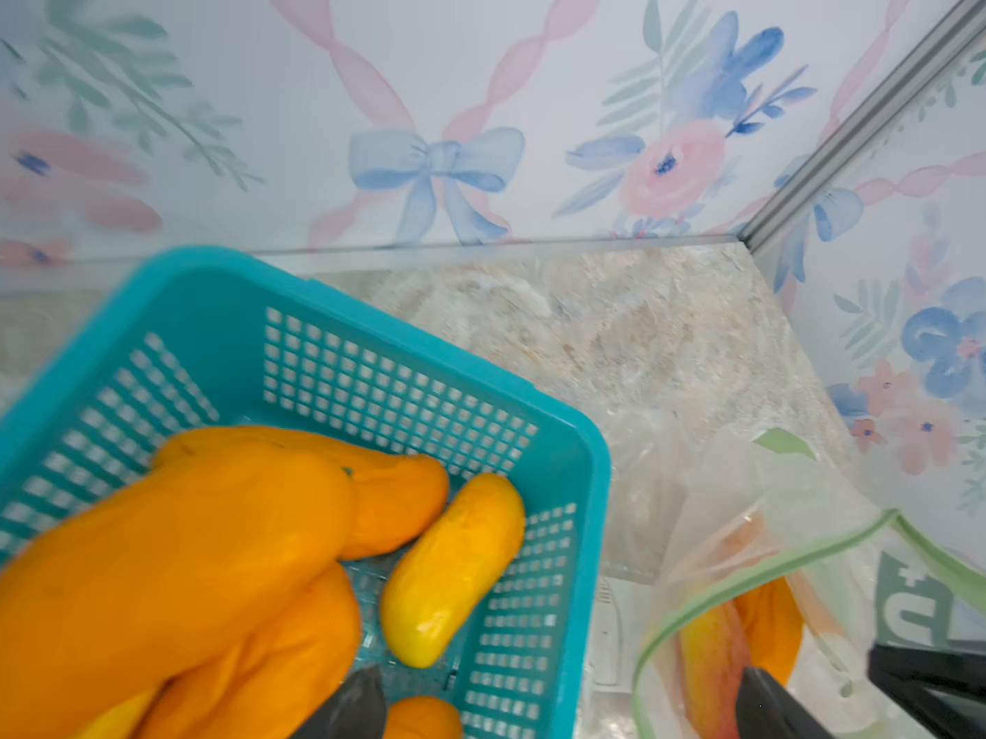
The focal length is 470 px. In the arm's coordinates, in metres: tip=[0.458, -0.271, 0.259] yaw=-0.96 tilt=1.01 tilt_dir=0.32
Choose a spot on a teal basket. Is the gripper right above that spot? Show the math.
Teal basket: at (219, 341)
Where the gripper would land: (404, 685)
Offset right in the picture ≈ -0.133 m
Offset up in the picture ≈ 0.161 m
Picture right, in the arm's axes = (cos(yaw), sin(yaw)) = (cos(-0.96), sin(-0.96)) = (0.574, -0.819)
Picture up, in the arm's axes = (-sin(yaw), cos(yaw)) = (0.819, 0.574)
Move = offset right * picture right + offset up * picture up = -0.133 * (0.574, -0.819) + 0.161 * (0.819, 0.574) = (0.056, 0.201) m
Target = tip + move = (0.458, -0.271) + (0.056, 0.201) = (0.514, -0.070) m
Distance to move = sqrt(0.056^2 + 0.201^2) = 0.209 m
Lined up (within 0.02 m)? 0.209 >= 0.02, so no
